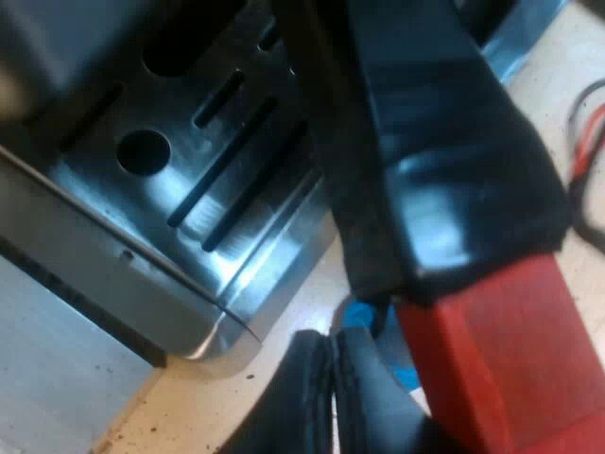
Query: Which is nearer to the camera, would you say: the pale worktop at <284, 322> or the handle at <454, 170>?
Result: handle
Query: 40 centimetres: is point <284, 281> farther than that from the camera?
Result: nope
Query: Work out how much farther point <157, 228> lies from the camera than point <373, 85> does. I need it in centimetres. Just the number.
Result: 12.7
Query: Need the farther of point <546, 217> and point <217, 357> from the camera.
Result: point <217, 357>
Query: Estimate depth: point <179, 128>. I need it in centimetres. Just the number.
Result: 21.7
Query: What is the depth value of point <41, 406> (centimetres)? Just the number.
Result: 19.5
